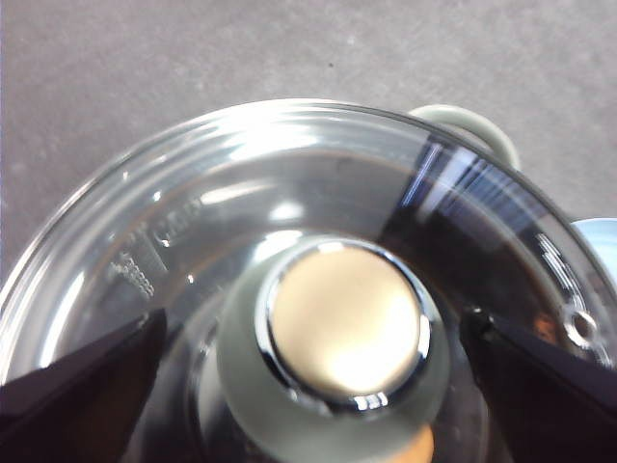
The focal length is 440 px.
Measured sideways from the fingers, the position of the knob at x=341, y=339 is 0.7 cm to the right.
